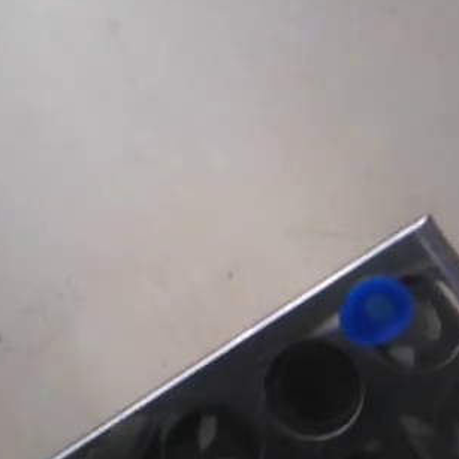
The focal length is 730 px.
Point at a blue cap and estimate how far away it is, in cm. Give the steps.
Pixel: (376, 313)
Edges: (340, 310), (413, 310)
Size in pixels = 413 - 340 = 73 px
True size ≈ 1.5 cm
Distance from the camera = focal length × true size / size in pixels = 730 × 1.5 / 73 = 15.0 cm
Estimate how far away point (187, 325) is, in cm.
24.8
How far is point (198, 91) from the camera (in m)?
0.260
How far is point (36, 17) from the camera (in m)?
0.271
